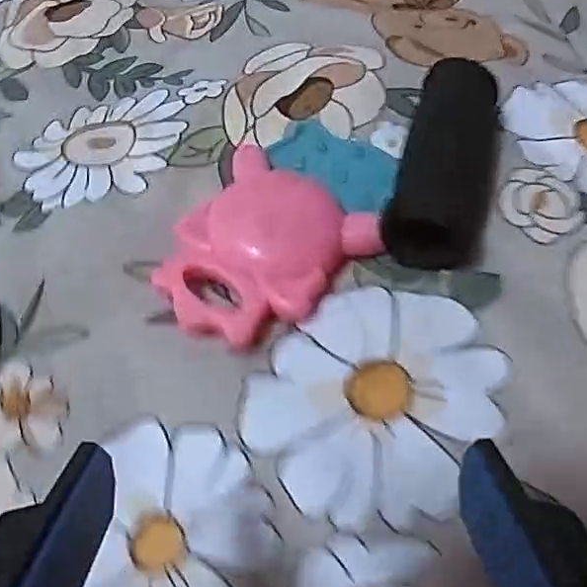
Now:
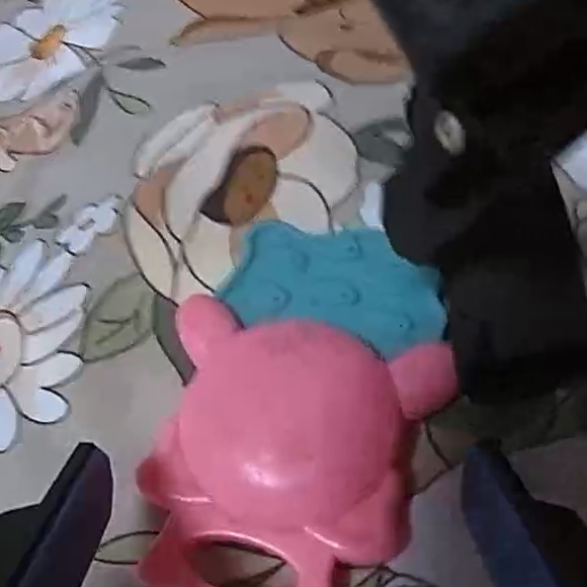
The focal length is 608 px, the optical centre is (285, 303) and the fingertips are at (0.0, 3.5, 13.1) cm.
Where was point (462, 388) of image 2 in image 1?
[386, 248]
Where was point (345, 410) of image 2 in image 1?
[308, 225]
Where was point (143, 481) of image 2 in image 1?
[176, 231]
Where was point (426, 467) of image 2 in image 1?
[344, 283]
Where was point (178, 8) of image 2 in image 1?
out of view
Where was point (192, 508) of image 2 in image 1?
[199, 250]
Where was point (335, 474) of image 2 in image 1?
[287, 259]
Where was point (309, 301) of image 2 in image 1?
[317, 171]
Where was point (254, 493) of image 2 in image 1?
[237, 253]
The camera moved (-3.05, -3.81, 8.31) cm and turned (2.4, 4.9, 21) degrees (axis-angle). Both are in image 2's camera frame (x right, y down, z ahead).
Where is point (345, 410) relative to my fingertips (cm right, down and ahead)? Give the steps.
In image 1: (308, 225)
Lens distortion: small
Without the rotation = (308, 225) rotated by (-2.4, -4.9, -21) degrees = (232, 256)
Shift in y = 256 - 410 = -154 px
Pixels from centre = 256 - 303 = -47 px
Depth = (focal length * move down - pixels from centre * move ahead) / shift = (608 * (-3.81) - (-47) * 8.31) / (-154) = (-2316.48 - (-390.57)) / (-154) = -1925.91 / (-154) = 12.5 cm
Right of the camera = (x - centre x) * depth / focal length = (345 - 285) * 12.5 / 608 = 1.2 cm
Down from the camera = (y - centre y) * depth / focal length = (410 - 303) * 12.5 / 608 = 2.2 cm
Offset = (right, down, depth) - fingertips = (1.2, 2.2, 12.5) - (0.0, 3.5, 13.1) = (1.2, -1.3, -0.6) cm
Between the fingers? maybe
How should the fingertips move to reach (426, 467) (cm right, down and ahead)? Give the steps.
In image 1: (344, 283)
Lens distortion: small
Without the rotation = (344, 283) rotated by (-2.4, -4.9, -21) degrees = (287, 298)
Shift in y = 298 - 467 = -169 px
Pixels from centre = 298 - 303 = -5 px
Depth = (focal length * move down - pixels from centre * move ahead) / shift = (608 * (-3.81) - (-5) * 8.31) / (-169) = (-2316.48 - (-41.55)) / (-169) = -2274.93 / (-169) = 13.5 cm
Right of the camera ~ 3.3 cm
Down from the camera ~ 3.8 cm
Offset = (right, down, depth) - fingertips = (3.3, 3.8, 13.5) - (0.0, 3.5, 13.1) = (3.3, 0.3, 0.4) cm
Between the fingers? maybe
